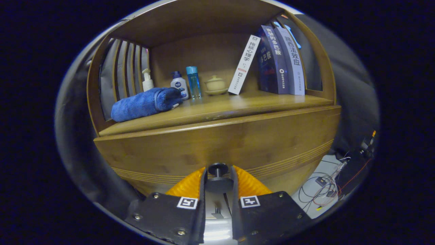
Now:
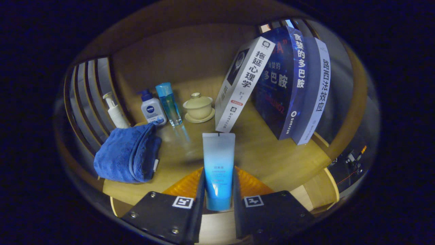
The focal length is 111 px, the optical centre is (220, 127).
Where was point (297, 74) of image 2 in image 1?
[273, 47]
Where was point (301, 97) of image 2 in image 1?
[282, 61]
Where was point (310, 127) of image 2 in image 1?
[298, 77]
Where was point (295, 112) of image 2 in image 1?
[282, 70]
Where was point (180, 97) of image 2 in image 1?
[203, 80]
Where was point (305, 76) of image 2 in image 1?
[280, 48]
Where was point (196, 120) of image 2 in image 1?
[213, 91]
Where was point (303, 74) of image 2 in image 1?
[277, 47]
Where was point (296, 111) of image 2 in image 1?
[282, 69]
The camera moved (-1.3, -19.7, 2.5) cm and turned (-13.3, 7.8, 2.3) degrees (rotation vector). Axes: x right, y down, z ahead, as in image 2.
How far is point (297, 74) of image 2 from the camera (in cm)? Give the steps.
Same point in image 1: (273, 47)
Lens distortion: too large to triangulate
Depth by eye ≈ 12.7 cm
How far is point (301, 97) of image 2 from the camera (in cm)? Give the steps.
Same point in image 1: (282, 61)
Lens distortion: too large to triangulate
Depth by eye ≈ 15.2 cm
